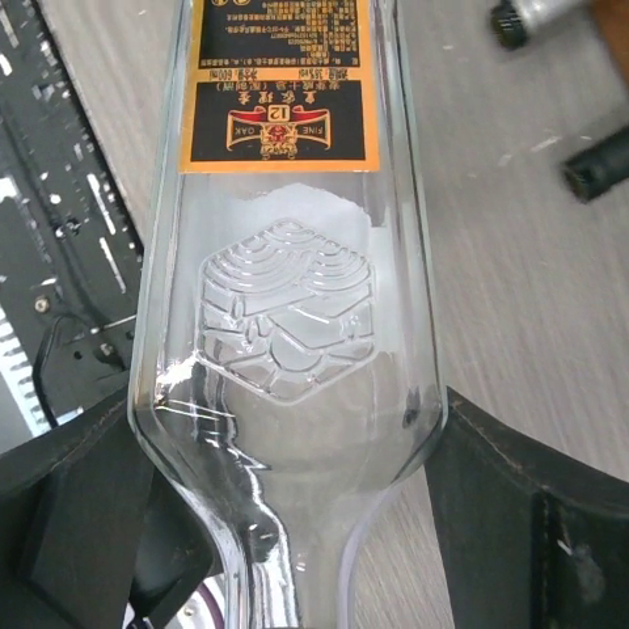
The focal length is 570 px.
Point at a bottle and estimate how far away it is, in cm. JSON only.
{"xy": [288, 392], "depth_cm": 11.1}
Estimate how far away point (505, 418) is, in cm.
39.5
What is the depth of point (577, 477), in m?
0.08
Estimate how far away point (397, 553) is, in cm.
42.1
